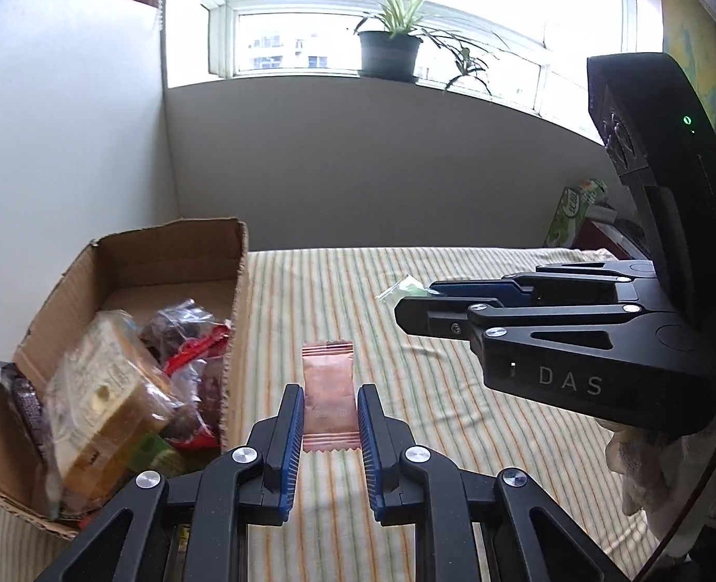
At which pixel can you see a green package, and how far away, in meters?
[574,210], 0.812 meters

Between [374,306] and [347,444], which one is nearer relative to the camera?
[347,444]

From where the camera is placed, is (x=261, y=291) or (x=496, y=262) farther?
(x=496, y=262)

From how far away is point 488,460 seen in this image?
177mm

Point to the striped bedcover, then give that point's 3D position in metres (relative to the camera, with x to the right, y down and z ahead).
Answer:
[389, 361], at (0.024, 0.053, 0.239)

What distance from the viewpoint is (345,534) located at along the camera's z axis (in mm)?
135

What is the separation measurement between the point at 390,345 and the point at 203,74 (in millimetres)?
1274

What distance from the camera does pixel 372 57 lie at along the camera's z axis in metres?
0.574

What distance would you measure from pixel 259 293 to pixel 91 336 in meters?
0.158

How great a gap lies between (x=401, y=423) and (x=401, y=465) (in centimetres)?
2.0

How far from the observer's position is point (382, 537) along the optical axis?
13.6cm

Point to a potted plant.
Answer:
(389, 48)

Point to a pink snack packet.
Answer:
[328,392]

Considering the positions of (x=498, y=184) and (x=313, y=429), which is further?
(x=498, y=184)

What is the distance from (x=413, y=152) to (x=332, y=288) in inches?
21.40

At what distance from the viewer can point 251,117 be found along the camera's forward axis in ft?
1.916

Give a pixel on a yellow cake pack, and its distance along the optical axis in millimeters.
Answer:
[102, 398], 114 millimeters

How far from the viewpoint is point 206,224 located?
0.851 ft

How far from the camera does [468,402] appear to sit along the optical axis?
0.705 ft

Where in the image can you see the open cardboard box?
(233, 288)

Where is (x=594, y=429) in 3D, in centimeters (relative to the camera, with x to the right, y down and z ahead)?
(20.1, 10.9, 19.5)

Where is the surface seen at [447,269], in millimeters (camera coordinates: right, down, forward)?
(99, -24, 345)

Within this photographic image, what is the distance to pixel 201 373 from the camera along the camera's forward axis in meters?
0.166
